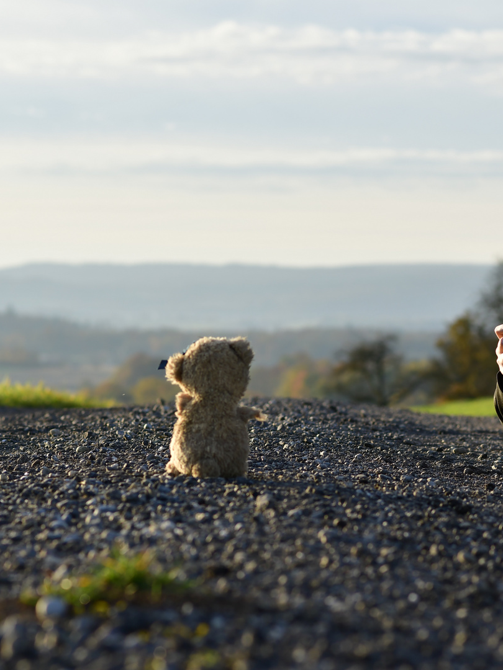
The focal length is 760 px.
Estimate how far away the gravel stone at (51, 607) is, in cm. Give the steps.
Edges: (35, 607), (68, 607)
Physical size ≈ 11.4 cm
Size in pixels = 68 - 35 = 33 px
Distance = focal length · physical size / size in pixels = 760 · 11.4 / 33 = 262.5 cm
